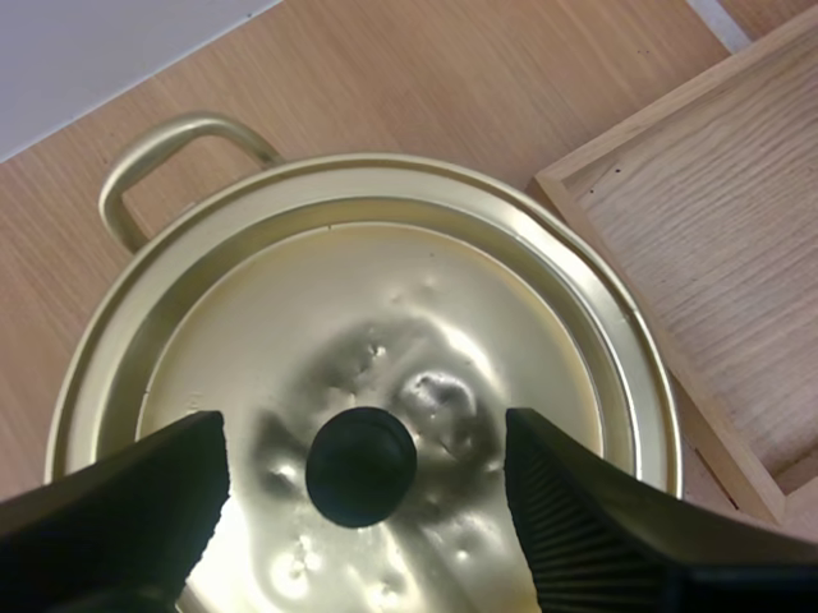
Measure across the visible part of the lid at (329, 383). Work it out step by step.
Physical span ≈ 17.0 cm
Opposite edges: (65, 385), (666, 381)
Apparent span = √((666 − 65)² + (385 − 381)²) = 601 px
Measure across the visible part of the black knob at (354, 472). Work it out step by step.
Physical span ≈ 2.9 cm
Opposite edges: (327, 518), (391, 415)
Apparent span = √((391 − 327)² + (518 − 415)²) = 121 px
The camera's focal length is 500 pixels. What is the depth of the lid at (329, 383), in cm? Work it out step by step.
Distance = focal length × physical span / apparent span = 500 × 17.0 / 601 = 14.1 cm
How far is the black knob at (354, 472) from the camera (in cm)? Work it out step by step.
Distance = focal length × physical span / apparent span = 500 × 2.9 / 121 = 12.0 cm
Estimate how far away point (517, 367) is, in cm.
14.4
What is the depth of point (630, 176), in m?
0.218
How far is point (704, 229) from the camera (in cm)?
21.3
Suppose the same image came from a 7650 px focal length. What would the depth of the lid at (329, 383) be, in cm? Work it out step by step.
Distance = focal length × physical span / apparent span = 7650 × 17.0 / 601 = 216.4 cm
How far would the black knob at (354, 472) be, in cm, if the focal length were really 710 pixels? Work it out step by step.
Distance = focal length × physical span / apparent span = 710 × 2.9 / 121 = 17.0 cm
